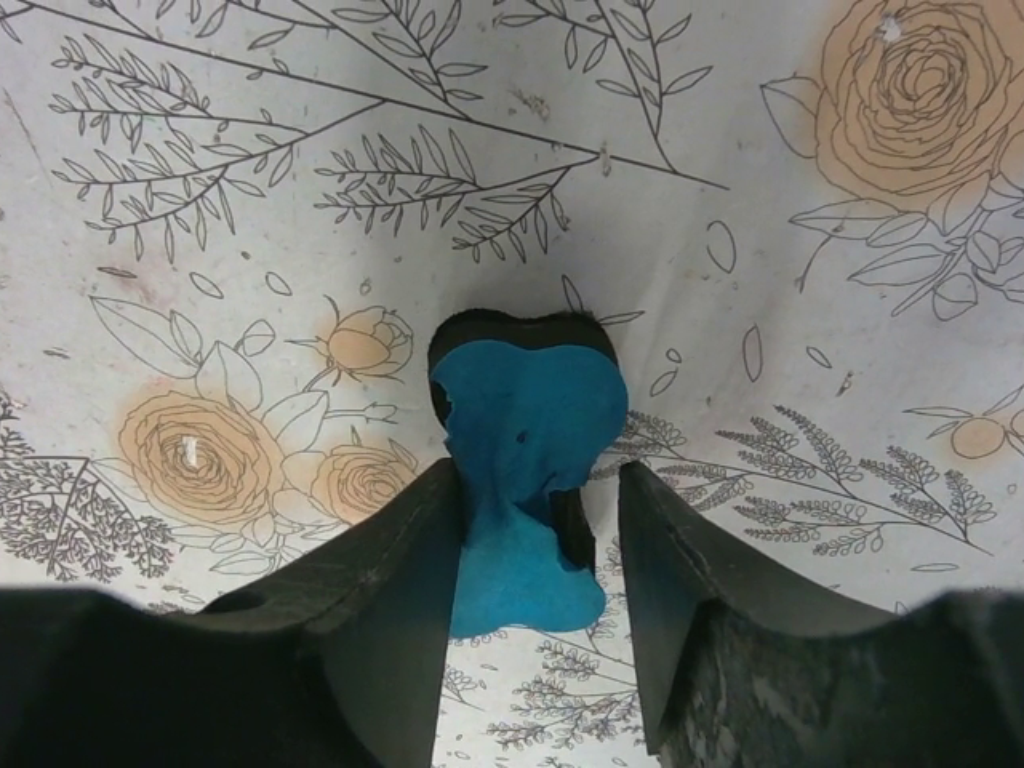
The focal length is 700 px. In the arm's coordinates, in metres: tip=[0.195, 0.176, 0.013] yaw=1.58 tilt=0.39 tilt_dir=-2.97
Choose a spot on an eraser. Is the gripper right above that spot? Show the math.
Eraser: pixel (530, 424)
Where the gripper would land: (538, 473)
Gap right in the image ≈ -0.001 m
Gap up in the image ≈ 0.017 m
Image right, in the arm's axes = (cos(yaw), sin(yaw)) = (cos(1.58), sin(1.58)) = (-0.009, 1.000)
Image up, in the arm's axes = (-sin(yaw), cos(yaw)) = (-1.000, -0.009)
Move = gap right × image right + gap up × image up = -0.001 × (-0.009, 1.000) + 0.017 × (-1.000, -0.009) = (-0.017, -0.001) m
New position = tip + move = (0.195, 0.176) + (-0.017, -0.001) = (0.178, 0.175) m
Distance to move = √((-0.017)² + (-0.001)²) = 0.017 m
Lined up (within 0.02 m)? 0.017 < 0.02, so yes
